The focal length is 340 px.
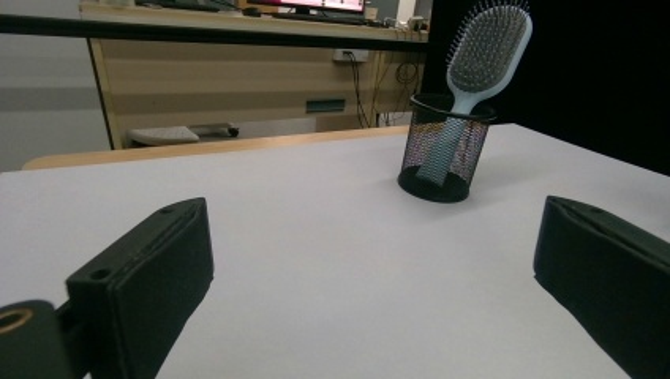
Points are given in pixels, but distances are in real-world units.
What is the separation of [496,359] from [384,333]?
0.066m

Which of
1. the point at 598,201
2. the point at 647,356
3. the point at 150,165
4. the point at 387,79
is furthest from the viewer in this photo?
the point at 387,79

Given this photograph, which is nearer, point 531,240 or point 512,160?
point 531,240

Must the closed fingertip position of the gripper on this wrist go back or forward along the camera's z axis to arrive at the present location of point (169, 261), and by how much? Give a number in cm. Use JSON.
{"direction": "back", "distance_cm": 4.2}

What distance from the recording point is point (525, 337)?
0.711 feet

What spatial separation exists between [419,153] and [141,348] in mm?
332

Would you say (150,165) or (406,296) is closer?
(406,296)

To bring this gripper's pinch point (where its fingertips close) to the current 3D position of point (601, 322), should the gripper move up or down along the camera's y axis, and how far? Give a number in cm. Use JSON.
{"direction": "down", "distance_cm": 2.1}

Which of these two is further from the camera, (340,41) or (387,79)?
(387,79)

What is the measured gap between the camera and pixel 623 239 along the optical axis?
0.070m

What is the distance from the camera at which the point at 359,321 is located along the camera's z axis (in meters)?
0.216

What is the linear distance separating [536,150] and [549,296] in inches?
15.06

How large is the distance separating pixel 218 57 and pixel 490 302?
4.511 ft

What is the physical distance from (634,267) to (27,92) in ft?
4.845

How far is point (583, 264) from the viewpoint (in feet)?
0.252

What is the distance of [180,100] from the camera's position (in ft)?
4.442

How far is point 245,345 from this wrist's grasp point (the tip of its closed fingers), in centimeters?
12.9

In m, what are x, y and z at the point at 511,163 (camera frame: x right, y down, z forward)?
(0.257, -0.039, 0.501)

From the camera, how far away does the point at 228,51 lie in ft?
4.418

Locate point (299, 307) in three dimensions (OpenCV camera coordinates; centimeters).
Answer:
(-2.3, 7.6, 22.2)

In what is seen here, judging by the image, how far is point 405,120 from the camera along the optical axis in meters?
1.933

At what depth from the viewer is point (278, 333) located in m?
0.202

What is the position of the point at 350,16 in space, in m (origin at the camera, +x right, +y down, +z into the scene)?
(0.078, -0.941, 1.855)

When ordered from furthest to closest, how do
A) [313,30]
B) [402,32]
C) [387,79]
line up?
1. [387,79]
2. [402,32]
3. [313,30]

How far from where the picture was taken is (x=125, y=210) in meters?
0.300

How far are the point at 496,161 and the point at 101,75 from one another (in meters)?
1.284

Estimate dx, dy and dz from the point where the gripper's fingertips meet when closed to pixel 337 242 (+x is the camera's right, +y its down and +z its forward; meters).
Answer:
(-0.008, 0.037, 0.176)
